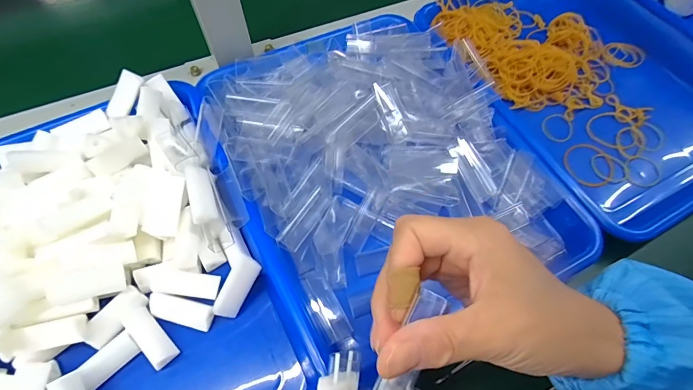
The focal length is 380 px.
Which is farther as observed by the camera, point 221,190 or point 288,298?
point 221,190

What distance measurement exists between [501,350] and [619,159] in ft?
0.932

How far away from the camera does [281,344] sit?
278mm

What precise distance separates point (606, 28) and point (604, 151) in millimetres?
193

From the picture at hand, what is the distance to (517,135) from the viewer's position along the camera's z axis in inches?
13.52

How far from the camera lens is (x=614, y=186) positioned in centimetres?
34.4

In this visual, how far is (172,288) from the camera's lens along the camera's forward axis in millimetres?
285

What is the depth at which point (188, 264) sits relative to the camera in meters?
0.291

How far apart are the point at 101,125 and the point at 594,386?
0.413m

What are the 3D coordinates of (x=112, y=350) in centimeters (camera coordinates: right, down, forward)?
(-17.0, 11.4, 27.8)

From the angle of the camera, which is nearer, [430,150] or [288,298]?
[288,298]

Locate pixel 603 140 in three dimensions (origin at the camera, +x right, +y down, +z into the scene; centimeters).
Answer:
(25.4, -5.3, 36.7)

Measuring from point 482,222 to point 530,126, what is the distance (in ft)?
0.691

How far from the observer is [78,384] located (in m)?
0.252

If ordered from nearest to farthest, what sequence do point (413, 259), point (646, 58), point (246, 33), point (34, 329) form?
point (413, 259) < point (34, 329) < point (246, 33) < point (646, 58)

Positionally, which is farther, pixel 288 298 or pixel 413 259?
pixel 288 298

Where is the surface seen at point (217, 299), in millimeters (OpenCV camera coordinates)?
(-96, 78, 284)

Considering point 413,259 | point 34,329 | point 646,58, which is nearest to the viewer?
point 413,259

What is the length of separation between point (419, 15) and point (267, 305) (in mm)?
350

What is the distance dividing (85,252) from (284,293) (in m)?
0.141

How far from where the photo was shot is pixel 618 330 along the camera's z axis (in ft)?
0.604

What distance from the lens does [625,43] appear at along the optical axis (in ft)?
1.409

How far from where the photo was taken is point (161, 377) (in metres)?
0.272
